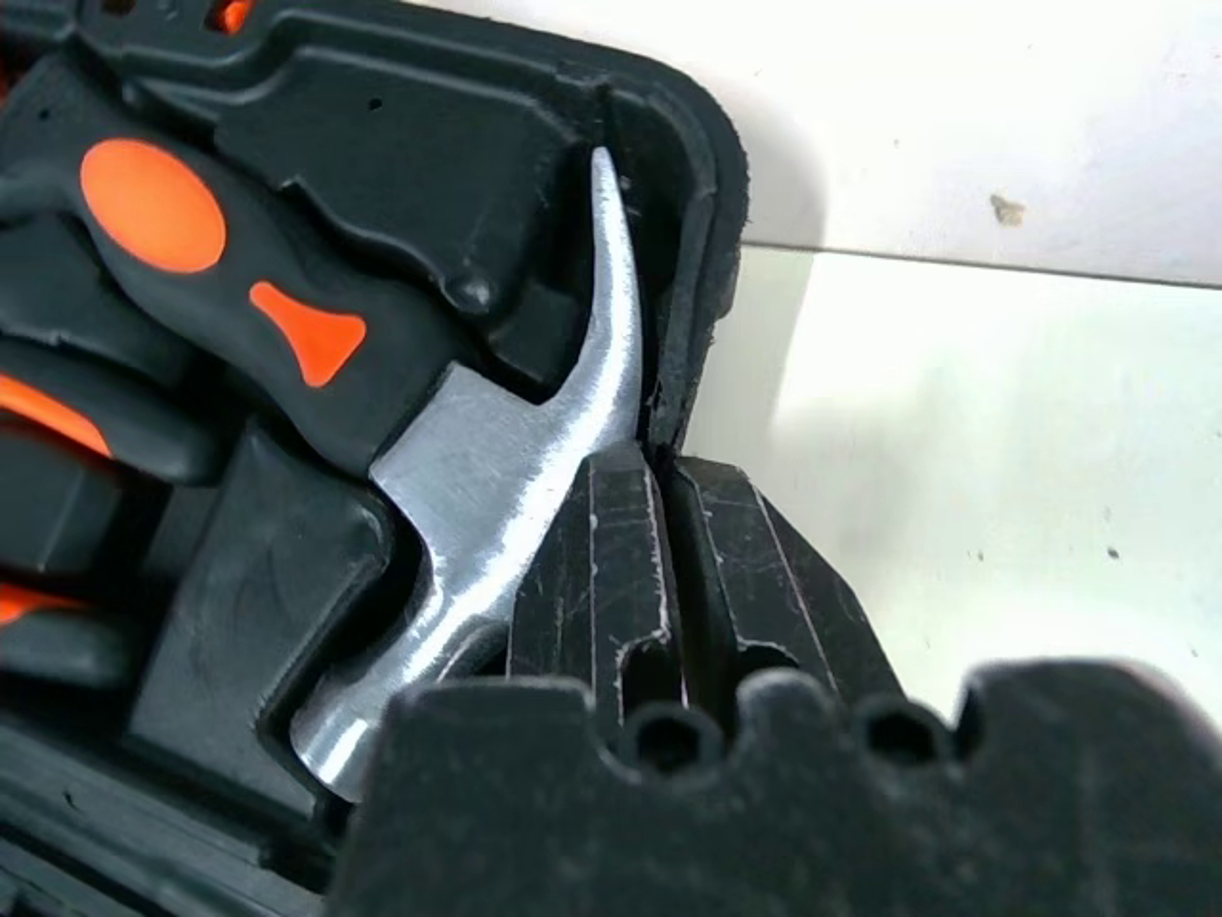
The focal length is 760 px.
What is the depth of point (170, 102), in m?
0.14
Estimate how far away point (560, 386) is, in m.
0.12
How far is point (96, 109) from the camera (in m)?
0.14
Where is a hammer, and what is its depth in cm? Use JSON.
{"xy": [354, 352], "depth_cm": 11.6}
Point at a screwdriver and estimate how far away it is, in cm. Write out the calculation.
Location: (52, 639)
Endpoints: (56, 681), (72, 602)
Apparent size = √((72 - 56)² + (681 - 602)²) = 81 px
Real size ≈ 1.3 cm
Depth = focal length × real size / apparent size = 760 × 1.3 / 81 = 12.2 cm
